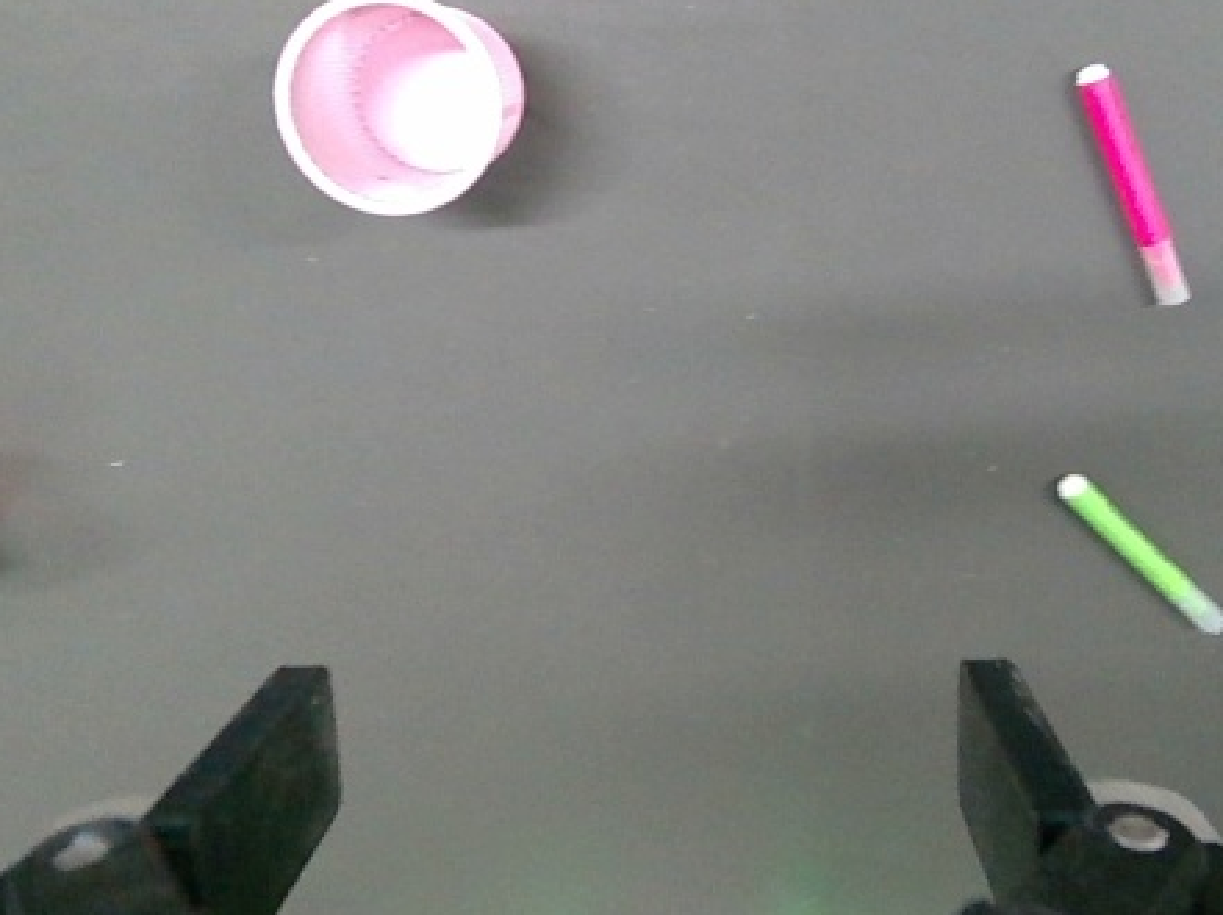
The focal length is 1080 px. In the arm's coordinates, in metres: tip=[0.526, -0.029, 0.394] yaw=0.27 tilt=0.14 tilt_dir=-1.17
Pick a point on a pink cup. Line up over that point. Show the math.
Pink cup: pixel (397, 92)
Going straight down, the gripper lands at: (683, 273)
Offset right in the image ≈ -0.136 m
Offset up in the image ≈ 0.095 m
Image right, in the arm's axes = (cos(yaw), sin(yaw)) = (cos(0.27), sin(0.27)) = (0.964, 0.267)
Image up, in the arm's axes = (-sin(yaw), cos(yaw)) = (-0.267, 0.964)
Move = offset right · image right + offset up · image up = -0.136 · (0.964, 0.267) + 0.095 · (-0.267, 0.964) = (-0.156, 0.055) m
Goal = tip + move = (0.526, -0.029) + (-0.156, 0.055) = (0.370, 0.026) m
Length of the move = √((-0.156)² + 0.055²) = 0.165 m
Lined up before moving (within 0.02 m)? 0.165 ≥ 0.02, so no
